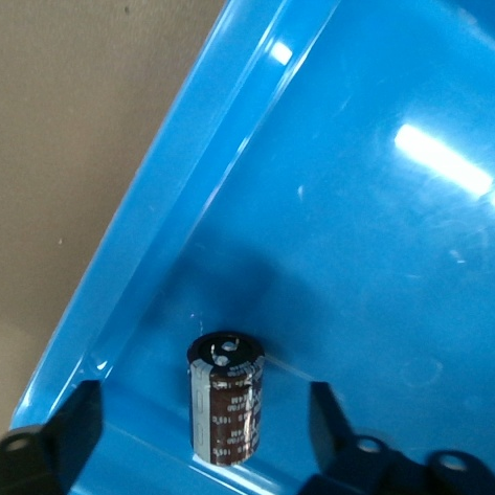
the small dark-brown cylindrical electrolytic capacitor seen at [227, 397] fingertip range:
2.4 centimeters.
